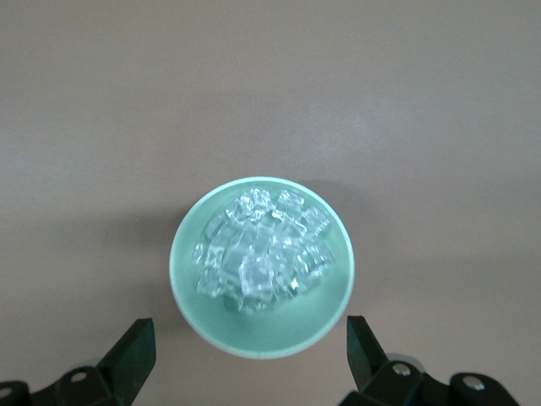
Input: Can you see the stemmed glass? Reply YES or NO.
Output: NO
